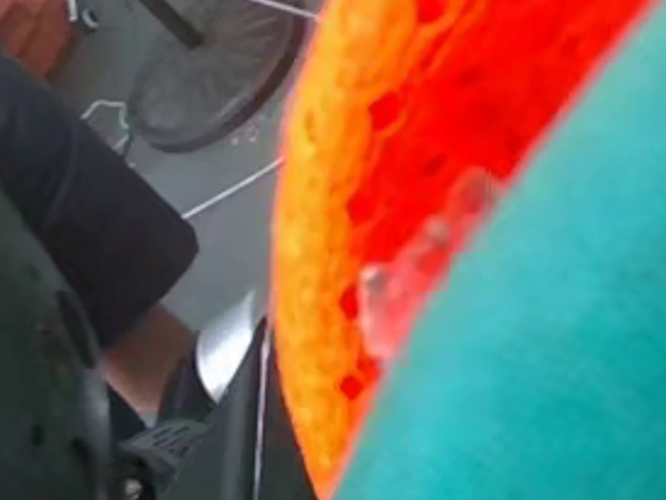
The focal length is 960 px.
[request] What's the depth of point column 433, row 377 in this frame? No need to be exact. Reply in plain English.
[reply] 2 in from the camera.
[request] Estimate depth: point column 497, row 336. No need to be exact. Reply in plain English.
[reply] The camera is 2 in from point column 497, row 336.
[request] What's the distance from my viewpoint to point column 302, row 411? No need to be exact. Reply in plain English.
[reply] Approximately 3 in.
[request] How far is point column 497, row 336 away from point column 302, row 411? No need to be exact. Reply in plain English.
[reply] ~1 in
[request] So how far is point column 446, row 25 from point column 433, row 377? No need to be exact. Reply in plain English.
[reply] That's roughly 1 in.
